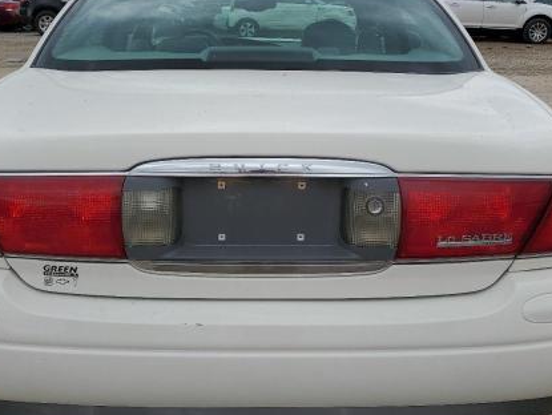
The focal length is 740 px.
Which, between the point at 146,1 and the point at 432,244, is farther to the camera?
the point at 146,1

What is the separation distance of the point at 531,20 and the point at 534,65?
247 inches

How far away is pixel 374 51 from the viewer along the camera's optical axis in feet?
8.51

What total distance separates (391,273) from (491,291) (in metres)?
0.26

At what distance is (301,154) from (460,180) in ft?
1.30

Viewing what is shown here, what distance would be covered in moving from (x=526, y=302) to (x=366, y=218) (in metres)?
0.46

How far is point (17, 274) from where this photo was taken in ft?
6.01

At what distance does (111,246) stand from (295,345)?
51 centimetres

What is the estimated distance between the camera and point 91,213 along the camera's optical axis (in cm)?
177

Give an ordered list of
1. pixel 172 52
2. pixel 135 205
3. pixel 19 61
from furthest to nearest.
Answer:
pixel 19 61 > pixel 172 52 > pixel 135 205

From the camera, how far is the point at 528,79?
1239cm

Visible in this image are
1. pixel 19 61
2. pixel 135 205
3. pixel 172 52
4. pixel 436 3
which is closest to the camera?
pixel 135 205

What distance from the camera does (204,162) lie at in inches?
67.7

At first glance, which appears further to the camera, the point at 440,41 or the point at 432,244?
the point at 440,41

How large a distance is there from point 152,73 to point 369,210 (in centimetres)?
89

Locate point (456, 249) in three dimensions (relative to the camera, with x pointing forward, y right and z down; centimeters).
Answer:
(183, 45, 10)

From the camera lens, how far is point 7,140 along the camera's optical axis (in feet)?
5.87

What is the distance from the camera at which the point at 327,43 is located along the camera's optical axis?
2.63m

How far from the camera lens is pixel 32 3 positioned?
21.4m

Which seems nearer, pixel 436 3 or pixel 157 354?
pixel 157 354

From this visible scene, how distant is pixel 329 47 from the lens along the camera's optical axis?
2.60 metres

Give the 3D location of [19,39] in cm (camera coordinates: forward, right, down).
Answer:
(2066, -728, -477)
